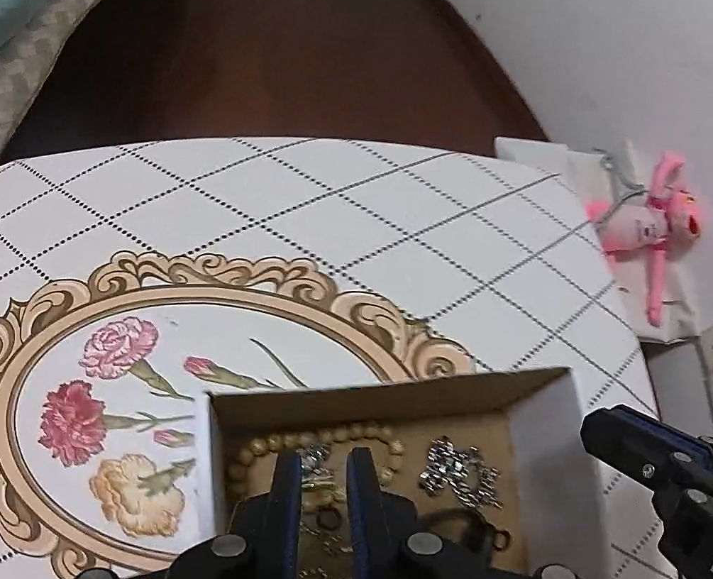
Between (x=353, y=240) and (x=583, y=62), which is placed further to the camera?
(x=583, y=62)

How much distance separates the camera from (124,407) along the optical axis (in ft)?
0.687

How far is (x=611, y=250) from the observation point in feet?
2.421

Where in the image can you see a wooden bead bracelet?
[373, 433]

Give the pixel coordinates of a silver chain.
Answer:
[458, 472]

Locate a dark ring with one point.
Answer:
(499,536)

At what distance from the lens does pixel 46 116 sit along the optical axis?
0.885 m

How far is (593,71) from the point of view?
0.870 metres

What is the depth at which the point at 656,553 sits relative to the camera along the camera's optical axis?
22.8 centimetres

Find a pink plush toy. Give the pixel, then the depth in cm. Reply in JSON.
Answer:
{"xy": [657, 220], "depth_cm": 66.5}

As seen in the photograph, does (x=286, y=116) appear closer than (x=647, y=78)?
No

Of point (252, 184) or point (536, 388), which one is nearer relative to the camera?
point (536, 388)

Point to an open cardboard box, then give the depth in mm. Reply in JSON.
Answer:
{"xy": [550, 433], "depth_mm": 212}

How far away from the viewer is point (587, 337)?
0.305m

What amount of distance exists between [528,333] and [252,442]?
201 mm

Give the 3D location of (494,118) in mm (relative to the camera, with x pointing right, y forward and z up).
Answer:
(427, 1229, 533)

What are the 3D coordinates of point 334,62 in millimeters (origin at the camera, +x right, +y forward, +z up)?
(-52, 1198, 696)

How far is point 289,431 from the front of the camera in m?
0.214

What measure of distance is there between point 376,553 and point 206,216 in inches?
10.11

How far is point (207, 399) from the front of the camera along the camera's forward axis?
0.155 m

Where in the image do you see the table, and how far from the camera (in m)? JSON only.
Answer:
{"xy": [245, 206], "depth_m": 0.293}

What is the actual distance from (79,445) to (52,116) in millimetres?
1107

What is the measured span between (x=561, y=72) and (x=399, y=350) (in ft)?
3.632
